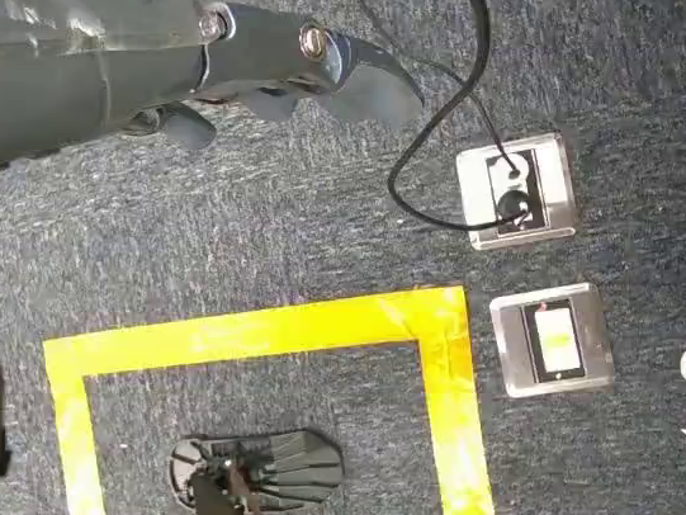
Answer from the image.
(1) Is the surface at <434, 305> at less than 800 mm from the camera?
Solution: Yep
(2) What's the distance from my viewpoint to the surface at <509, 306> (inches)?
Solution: It's 20.9 in away.
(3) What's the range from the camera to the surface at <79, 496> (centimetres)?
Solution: It's 61.4 cm away.
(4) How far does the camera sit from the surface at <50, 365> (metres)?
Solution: The surface at <50, 365> sits about 0.610 m away.
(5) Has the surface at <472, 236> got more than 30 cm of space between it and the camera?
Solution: Yep
